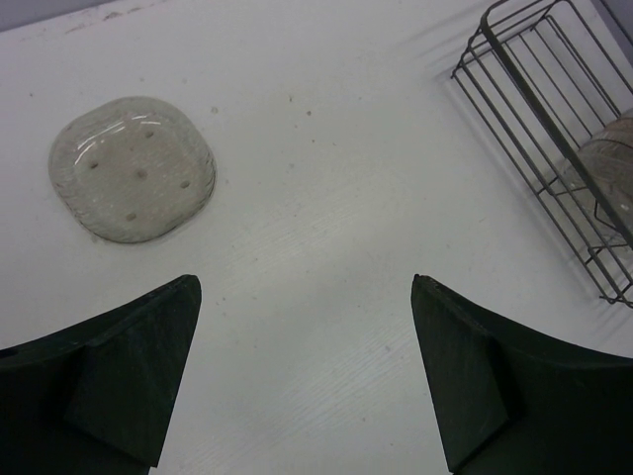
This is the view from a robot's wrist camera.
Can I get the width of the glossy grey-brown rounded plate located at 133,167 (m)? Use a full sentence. The glossy grey-brown rounded plate located at 133,167 is approximately 0.147 m in width.
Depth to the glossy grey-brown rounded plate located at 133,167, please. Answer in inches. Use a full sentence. The glossy grey-brown rounded plate located at 133,167 has a depth from the camera of 15.4 in.
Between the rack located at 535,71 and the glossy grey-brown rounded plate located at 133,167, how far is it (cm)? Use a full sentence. The glossy grey-brown rounded plate located at 133,167 and the rack located at 535,71 are 54.9 cm apart.
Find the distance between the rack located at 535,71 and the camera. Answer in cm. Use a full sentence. In camera coordinates, the rack located at 535,71 has a depth of 54.7 cm.
